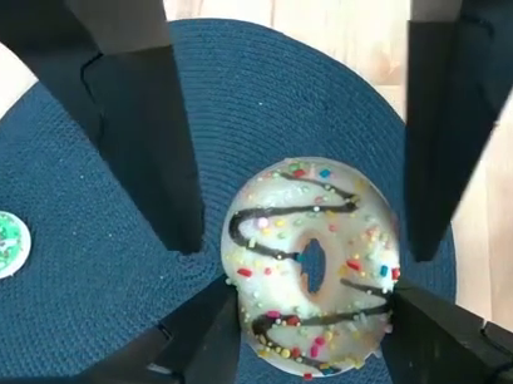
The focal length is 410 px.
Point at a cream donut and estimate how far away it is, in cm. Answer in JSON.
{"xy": [309, 200], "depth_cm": 9.3}
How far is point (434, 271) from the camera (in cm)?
28.6
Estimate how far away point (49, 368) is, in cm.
28.9
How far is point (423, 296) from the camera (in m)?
0.087
